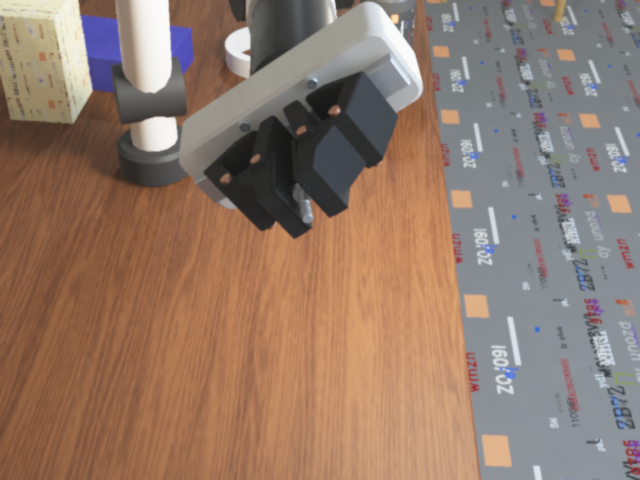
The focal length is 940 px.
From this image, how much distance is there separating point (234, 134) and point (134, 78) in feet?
1.667

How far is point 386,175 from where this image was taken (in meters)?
0.961

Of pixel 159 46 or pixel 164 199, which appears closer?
pixel 159 46

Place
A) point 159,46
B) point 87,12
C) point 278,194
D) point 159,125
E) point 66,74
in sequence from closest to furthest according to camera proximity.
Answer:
point 278,194, point 159,46, point 159,125, point 66,74, point 87,12

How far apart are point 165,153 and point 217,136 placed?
546 millimetres

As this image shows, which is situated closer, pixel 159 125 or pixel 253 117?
pixel 253 117

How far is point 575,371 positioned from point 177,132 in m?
1.131

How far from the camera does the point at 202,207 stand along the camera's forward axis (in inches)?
36.02

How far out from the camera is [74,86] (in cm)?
102.6

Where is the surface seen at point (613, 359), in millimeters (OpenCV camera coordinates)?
(576, 235, 1840)

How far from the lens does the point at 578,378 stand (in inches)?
70.85

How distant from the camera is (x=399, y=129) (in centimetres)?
103.0

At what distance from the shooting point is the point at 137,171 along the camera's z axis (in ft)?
3.040

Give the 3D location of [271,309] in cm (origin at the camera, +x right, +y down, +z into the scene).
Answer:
(-4.2, 6.0, 80.3)

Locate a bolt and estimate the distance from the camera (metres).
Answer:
(303,203), 0.348 metres

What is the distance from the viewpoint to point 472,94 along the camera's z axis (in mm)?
2636

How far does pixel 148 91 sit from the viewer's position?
881 mm

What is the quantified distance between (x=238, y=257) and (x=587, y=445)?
1047 millimetres
